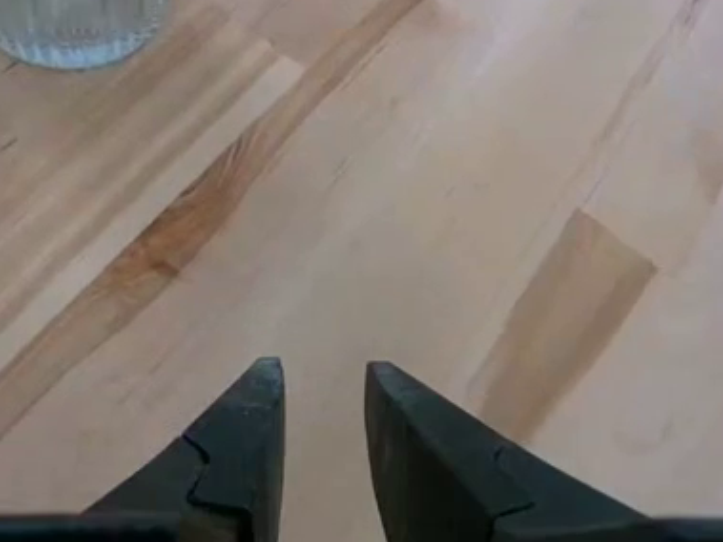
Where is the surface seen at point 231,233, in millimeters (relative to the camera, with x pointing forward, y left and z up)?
(171, 37, 10)

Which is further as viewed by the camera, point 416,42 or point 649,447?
point 416,42

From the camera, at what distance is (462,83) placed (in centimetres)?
21.8

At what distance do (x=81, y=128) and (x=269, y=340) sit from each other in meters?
0.082

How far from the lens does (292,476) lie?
15.0 centimetres

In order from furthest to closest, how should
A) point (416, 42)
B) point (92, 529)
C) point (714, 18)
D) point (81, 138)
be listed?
point (714, 18) > point (416, 42) > point (81, 138) > point (92, 529)

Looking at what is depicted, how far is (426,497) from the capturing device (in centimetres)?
8.2

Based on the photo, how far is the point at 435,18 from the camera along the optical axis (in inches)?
8.93

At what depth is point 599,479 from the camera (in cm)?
17.5

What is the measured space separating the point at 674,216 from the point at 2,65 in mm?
218

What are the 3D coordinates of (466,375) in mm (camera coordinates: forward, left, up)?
(175, -28, -29)

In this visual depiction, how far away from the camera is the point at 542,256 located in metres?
0.199

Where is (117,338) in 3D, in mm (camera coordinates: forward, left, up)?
(150, 62, -17)

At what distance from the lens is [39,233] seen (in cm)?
15.4

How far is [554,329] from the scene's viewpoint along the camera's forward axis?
190 mm

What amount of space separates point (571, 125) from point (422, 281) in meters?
0.086

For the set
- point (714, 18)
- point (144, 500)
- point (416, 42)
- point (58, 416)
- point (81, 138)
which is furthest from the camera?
point (714, 18)

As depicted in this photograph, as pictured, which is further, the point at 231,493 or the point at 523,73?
the point at 523,73

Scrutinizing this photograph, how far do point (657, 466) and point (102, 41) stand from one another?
0.199m

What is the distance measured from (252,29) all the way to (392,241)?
0.085 metres

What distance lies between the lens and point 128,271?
0.157 meters

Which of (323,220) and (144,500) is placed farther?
(323,220)
